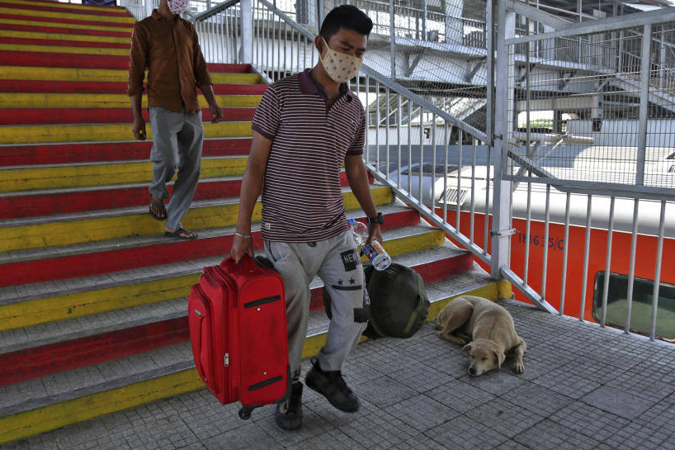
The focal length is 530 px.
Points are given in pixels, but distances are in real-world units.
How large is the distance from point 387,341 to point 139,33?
9.53 ft

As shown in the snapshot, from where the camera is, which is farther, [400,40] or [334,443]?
[400,40]

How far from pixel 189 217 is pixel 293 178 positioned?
214 cm

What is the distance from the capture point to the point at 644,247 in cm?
540

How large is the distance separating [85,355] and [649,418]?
3214 millimetres

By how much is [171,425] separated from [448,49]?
505 centimetres

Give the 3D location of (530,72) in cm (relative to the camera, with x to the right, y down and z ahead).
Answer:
(163, -129, 450)

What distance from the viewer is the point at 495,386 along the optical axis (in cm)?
336

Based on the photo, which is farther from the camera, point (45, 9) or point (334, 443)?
point (45, 9)

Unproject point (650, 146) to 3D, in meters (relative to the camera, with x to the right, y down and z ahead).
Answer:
(2.21, -0.56, 3.80)

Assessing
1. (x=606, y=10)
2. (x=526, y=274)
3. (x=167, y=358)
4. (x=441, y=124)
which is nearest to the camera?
(x=167, y=358)

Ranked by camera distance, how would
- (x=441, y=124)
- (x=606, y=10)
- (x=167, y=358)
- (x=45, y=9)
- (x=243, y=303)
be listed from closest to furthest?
(x=243, y=303), (x=167, y=358), (x=441, y=124), (x=45, y=9), (x=606, y=10)

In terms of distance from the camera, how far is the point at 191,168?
3.99m

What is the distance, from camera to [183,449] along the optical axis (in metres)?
2.59

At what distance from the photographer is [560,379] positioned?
3438 mm

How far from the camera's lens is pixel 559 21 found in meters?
4.12

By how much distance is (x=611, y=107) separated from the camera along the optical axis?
3985 mm

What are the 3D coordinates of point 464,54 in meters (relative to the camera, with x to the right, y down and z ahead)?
(1.46, -1.96, 6.05)

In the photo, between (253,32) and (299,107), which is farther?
(253,32)

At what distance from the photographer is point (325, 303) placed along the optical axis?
284 cm

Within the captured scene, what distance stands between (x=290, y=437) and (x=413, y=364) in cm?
119

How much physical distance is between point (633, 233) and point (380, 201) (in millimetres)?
2418

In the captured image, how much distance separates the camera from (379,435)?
2.76 metres
